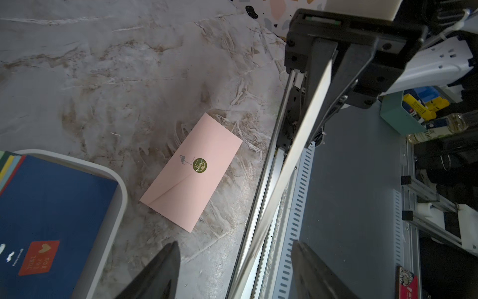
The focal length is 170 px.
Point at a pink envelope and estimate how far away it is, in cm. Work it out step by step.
Pixel: (178, 194)
Endpoints: (164, 216), (222, 126)
Apparent span = √((222 - 164)² + (216 - 126)²) = 107 px
Actual span ≈ 21.6 cm
Distance = focal length × actual span / apparent span = 170 × 21.6 / 107 = 34.3 cm
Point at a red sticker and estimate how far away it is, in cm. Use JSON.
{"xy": [42, 250], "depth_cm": 21.8}
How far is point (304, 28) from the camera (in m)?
0.150
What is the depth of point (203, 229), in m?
0.332
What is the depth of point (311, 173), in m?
0.458
